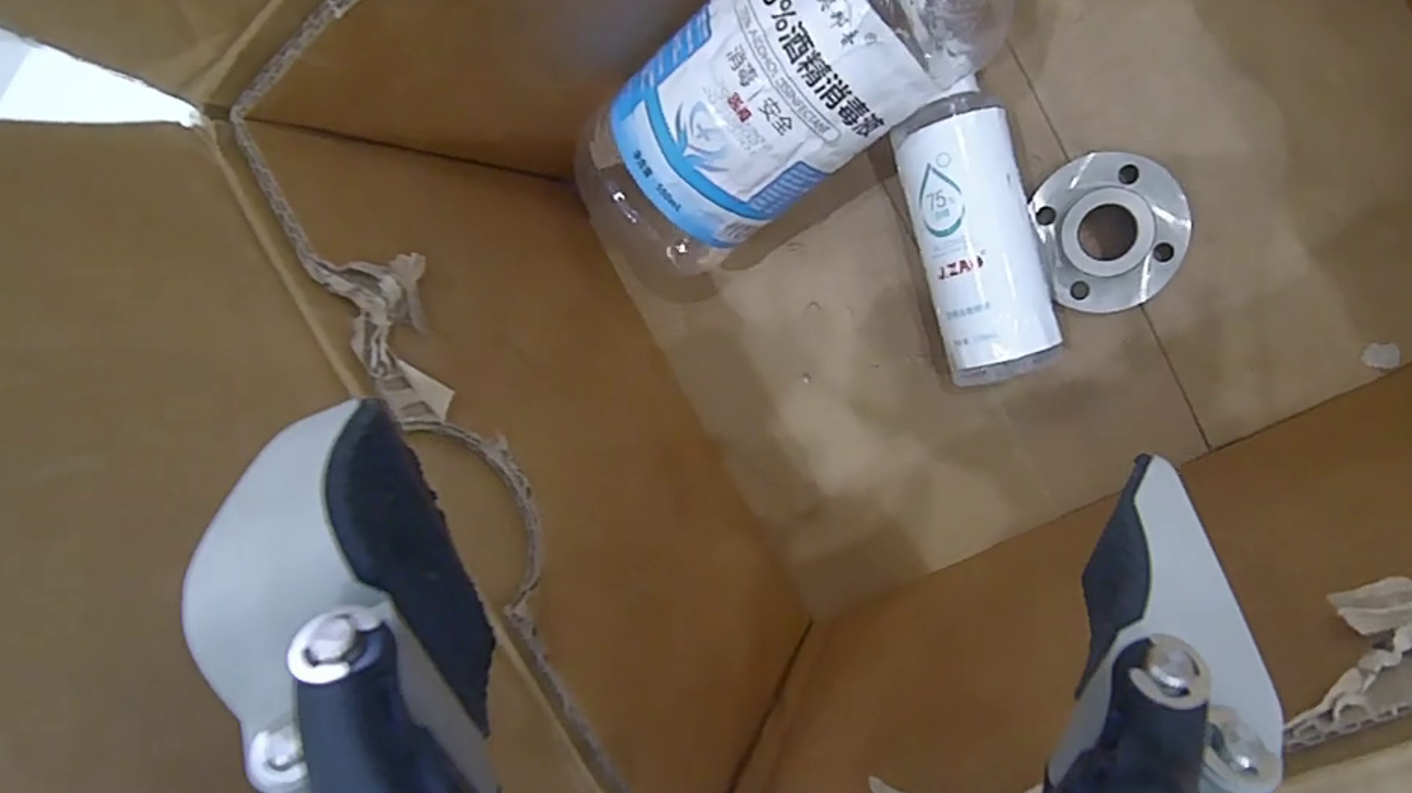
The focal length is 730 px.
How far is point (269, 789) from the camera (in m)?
0.07
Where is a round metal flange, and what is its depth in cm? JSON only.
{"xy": [1113, 228], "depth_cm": 25.5}
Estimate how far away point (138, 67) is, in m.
0.16
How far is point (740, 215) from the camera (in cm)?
24.2
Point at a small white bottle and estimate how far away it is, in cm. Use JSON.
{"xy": [981, 234], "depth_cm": 23.9}
